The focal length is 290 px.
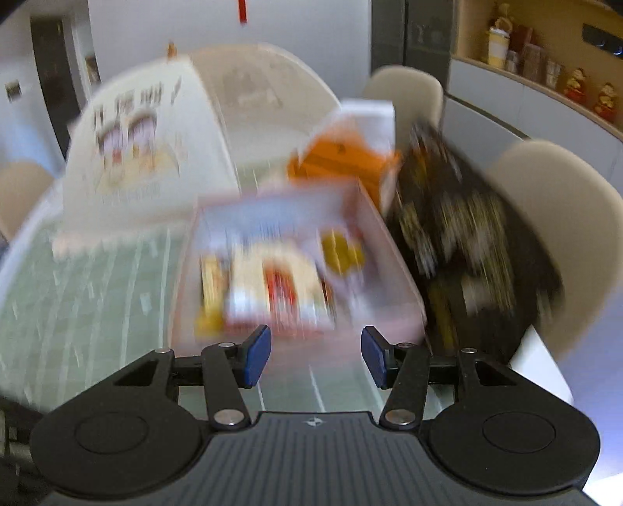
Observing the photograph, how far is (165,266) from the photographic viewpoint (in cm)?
34.2

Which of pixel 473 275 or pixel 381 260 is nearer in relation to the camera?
pixel 473 275

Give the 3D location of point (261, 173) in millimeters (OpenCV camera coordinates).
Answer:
(-101, -166, 512)

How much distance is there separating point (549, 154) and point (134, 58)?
210.9 cm

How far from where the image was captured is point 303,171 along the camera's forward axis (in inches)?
14.92

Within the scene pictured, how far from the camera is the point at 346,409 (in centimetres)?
21.9

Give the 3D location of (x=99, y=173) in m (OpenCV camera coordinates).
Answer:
(-0.351, -0.147, 0.359)

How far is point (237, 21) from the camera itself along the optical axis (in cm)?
126.6

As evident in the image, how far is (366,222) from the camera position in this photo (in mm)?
318

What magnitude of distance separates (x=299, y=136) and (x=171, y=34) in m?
1.53

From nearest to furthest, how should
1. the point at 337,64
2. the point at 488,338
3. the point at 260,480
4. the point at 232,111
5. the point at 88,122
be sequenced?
the point at 260,480 → the point at 488,338 → the point at 88,122 → the point at 232,111 → the point at 337,64

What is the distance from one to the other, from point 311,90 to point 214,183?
34.5 centimetres

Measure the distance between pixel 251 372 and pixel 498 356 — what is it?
0.515 ft

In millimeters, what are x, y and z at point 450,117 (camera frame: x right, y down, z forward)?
(619, -673, 1106)

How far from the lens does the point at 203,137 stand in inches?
14.04

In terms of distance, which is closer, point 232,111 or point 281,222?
point 281,222

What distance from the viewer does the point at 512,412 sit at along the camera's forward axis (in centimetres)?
4.8

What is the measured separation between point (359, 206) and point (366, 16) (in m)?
1.91

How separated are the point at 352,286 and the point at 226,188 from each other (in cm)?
21.5

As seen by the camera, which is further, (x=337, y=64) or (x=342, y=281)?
(x=337, y=64)

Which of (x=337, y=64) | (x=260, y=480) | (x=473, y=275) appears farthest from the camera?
(x=337, y=64)

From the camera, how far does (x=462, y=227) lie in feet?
0.65

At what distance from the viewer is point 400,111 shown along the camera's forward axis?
879 mm
